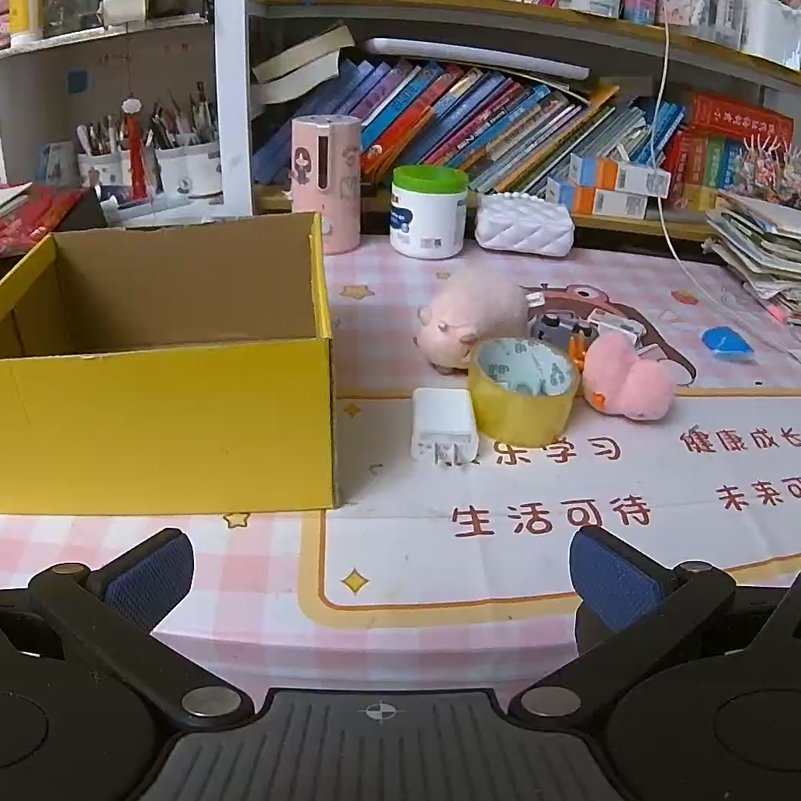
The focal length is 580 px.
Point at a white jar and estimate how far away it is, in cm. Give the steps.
Pixel: (429, 212)
Edges: (389, 209), (465, 215)
Size in pixels = sqrt((465 - 389)^2 + (215 - 209)^2) = 76 px
Actual size ≈ 9.0 cm
Distance from the camera = focal length * actual size / size in pixels = 580 * 9.0 / 76 = 68.7 cm
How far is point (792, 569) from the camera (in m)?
0.30
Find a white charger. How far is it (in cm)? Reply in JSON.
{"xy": [442, 428], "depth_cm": 37.5}
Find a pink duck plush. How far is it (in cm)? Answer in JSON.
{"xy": [627, 381], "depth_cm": 41.0}
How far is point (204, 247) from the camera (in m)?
0.46
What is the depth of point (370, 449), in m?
0.40
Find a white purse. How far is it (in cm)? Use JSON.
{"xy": [524, 226], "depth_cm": 67.9}
